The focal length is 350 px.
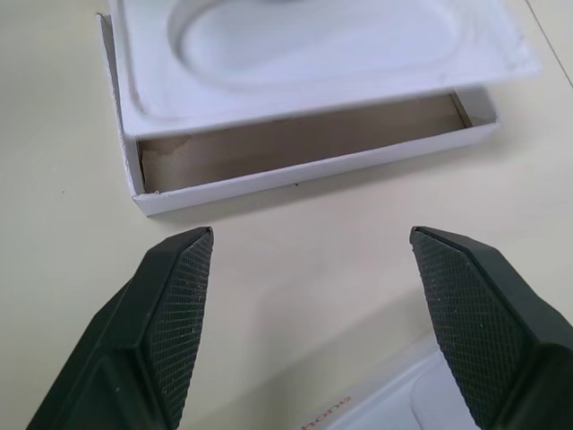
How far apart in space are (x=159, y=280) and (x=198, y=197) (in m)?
0.091

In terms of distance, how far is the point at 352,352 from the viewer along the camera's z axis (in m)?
0.153

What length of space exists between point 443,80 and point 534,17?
164 millimetres

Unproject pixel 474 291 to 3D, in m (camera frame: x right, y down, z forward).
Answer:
(0.039, 0.016, 0.071)

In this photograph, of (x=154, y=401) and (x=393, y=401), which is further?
(x=393, y=401)

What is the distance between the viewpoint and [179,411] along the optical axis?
0.072m

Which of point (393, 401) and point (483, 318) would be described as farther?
point (393, 401)

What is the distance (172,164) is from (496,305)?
145 mm

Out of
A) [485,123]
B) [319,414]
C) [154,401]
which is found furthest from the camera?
[485,123]

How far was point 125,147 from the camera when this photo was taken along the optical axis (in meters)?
0.142

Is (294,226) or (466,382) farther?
(294,226)

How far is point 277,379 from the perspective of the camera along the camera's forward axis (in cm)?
14.5

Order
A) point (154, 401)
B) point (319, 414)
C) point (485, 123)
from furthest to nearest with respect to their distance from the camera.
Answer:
1. point (485, 123)
2. point (319, 414)
3. point (154, 401)

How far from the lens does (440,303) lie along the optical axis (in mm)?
85

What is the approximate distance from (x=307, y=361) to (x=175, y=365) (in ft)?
0.303

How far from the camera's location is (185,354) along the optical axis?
0.076 meters

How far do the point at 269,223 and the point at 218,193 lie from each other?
1.10 inches

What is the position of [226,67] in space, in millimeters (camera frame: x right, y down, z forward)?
(-24, -62, 149)

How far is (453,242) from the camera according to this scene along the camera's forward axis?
80mm

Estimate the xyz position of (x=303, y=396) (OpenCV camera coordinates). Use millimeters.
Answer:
(9, 75, 144)

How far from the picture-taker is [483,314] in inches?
2.67

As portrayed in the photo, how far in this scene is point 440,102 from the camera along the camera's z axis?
0.205 meters
